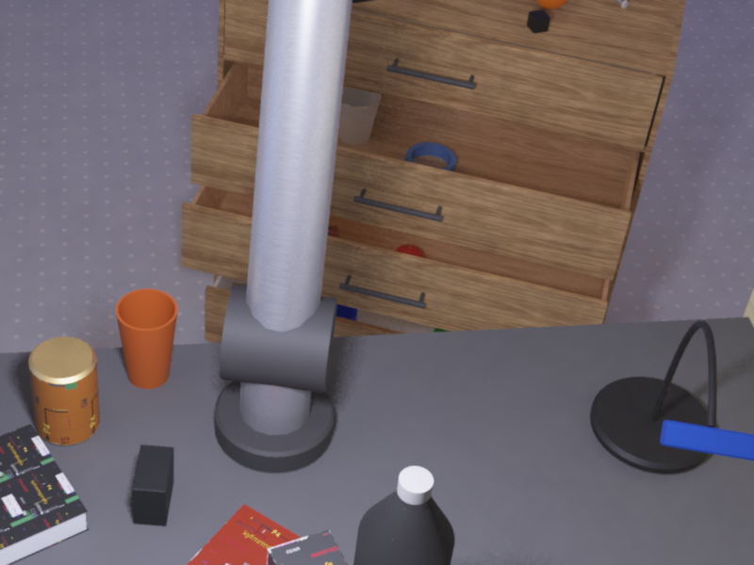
Input: Distance of the cup near (147, 344) from the lens in meters?
Output: Around 1.60 m.
Input: Which one is more distant from the lens: the can near (64, 390) or the point at (380, 103)?
Output: It's the point at (380, 103).
Input: Distance of the box near (153, 485) from camera < 4 m? Yes or no?
Output: Yes
Input: Which is farther out, the point at (299, 397) or the point at (14, 337)?
Output: The point at (14, 337) is more distant.
Input: Given the point at (214, 338) and the point at (317, 351), return the one closer to the camera.
Output: Looks like the point at (317, 351).
Input: How far back from the lens is the point at (73, 402) in meters?
Output: It's roughly 1.54 m from the lens.
